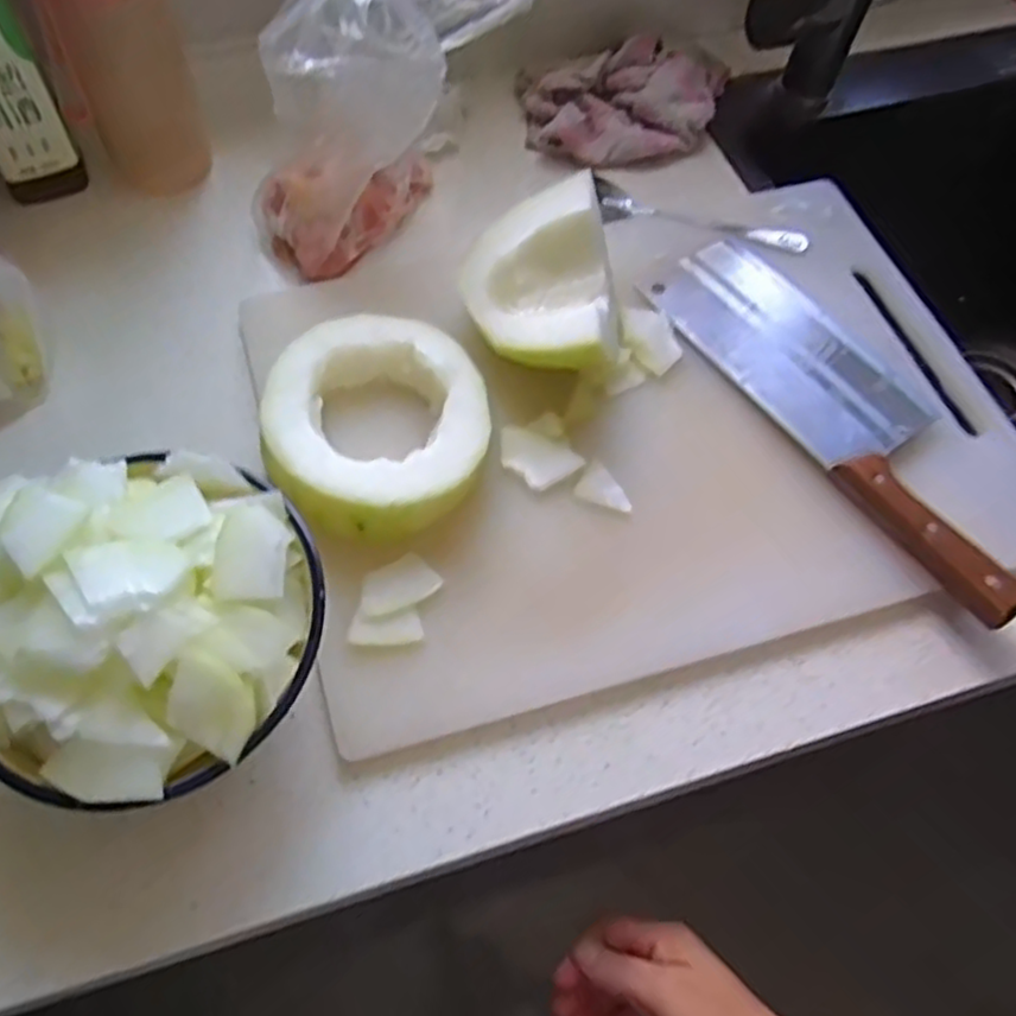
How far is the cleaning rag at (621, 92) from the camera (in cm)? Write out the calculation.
Edges: (524, 116), (727, 76)
True span ≈ 16.6 cm
Span in the image = √((727 - 524)² + (116 - 76)²) = 207 px
Focal length ≈ 810 px
Distance from the camera = focal length · true span / span in the image = 810 · 16.6 / 207 = 65.0 cm
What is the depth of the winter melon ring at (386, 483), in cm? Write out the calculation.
Edges: (258, 424), (491, 424)
True span ≈ 14.2 cm
Span in the image = 491 - 258 = 233 px
Distance from the camera = focal length · true span / span in the image = 810 · 14.2 / 233 = 49.4 cm
